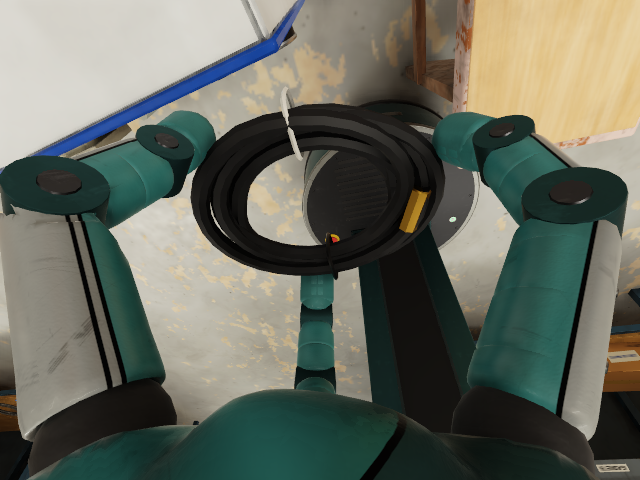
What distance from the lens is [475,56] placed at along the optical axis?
42.5cm

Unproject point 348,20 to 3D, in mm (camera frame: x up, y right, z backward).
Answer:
(590, 77, -816)

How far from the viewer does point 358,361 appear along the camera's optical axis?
2135 mm

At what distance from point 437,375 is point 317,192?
557 mm

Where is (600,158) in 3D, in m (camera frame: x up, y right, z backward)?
(0.288, 0.992, -1.074)

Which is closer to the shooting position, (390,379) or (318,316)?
(318,316)

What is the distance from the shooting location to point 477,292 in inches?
62.73

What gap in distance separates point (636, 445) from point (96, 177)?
261.5 centimetres

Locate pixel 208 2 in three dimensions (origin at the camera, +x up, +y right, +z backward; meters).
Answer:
(0.103, -0.049, -0.132)

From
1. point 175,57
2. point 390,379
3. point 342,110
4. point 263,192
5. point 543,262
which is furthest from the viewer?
point 263,192

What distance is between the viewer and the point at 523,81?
445 millimetres

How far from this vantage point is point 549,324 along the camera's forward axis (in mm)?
52

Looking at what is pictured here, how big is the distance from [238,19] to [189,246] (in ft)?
4.55

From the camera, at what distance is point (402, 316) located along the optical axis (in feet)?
2.41

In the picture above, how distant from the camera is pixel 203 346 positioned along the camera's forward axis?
79.70 inches

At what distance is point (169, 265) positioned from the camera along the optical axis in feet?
4.88

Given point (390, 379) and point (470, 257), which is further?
point (470, 257)

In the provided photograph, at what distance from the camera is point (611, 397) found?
1815 mm

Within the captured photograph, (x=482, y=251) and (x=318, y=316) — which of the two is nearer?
(x=318, y=316)

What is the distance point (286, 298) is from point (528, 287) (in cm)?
164.0

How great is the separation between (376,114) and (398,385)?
0.64 metres

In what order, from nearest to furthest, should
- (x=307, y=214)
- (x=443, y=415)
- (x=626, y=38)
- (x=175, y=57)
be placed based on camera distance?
1. (x=175, y=57)
2. (x=626, y=38)
3. (x=443, y=415)
4. (x=307, y=214)

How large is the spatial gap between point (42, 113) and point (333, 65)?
86.9cm
